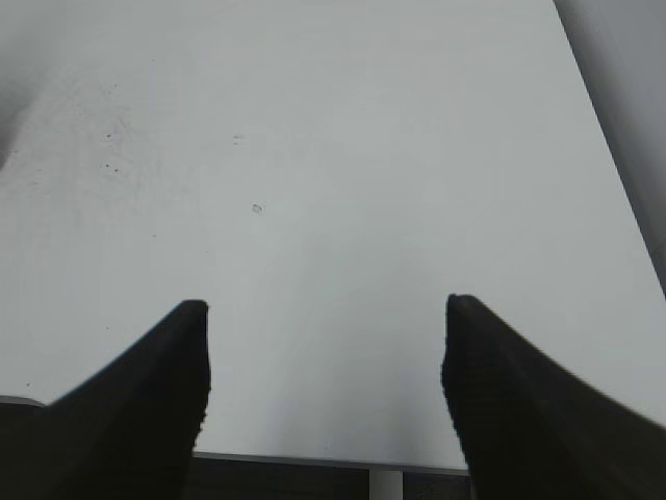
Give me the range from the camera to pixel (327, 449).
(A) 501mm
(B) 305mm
(B) 305mm
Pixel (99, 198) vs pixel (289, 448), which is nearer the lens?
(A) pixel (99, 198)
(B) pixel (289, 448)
(B) pixel (289, 448)
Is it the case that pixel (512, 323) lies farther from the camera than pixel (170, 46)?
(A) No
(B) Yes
(A) No
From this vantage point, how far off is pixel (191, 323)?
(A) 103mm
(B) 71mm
(A) 103mm
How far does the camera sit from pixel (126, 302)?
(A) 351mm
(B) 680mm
(A) 351mm
